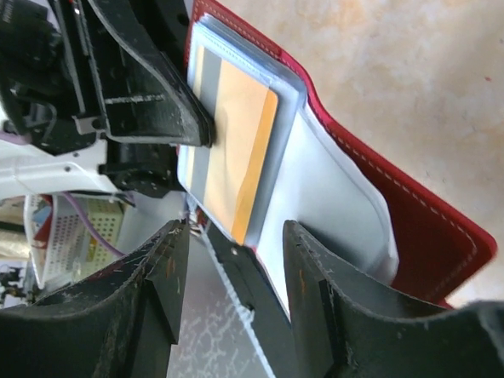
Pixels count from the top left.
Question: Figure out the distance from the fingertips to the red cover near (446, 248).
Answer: 8 cm

